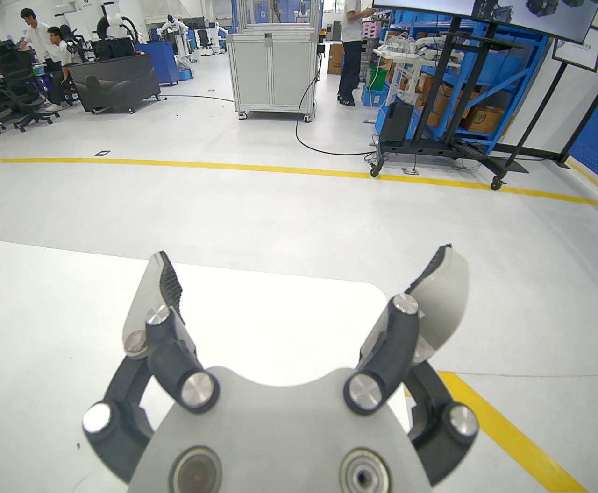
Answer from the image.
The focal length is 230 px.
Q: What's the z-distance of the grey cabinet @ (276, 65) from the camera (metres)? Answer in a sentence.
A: The z-distance from the camera to the grey cabinet @ (276, 65) is 2.29 metres.
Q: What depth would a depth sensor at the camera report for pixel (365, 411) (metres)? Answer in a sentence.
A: The camera sees pixel (365, 411) at a depth of 0.05 metres.
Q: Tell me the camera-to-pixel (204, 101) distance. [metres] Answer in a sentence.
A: Pixel (204, 101) has a depth from the camera of 3.20 metres.
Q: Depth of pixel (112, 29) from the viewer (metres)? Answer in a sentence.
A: In this image, the depth of pixel (112, 29) is roughly 1.50 metres.
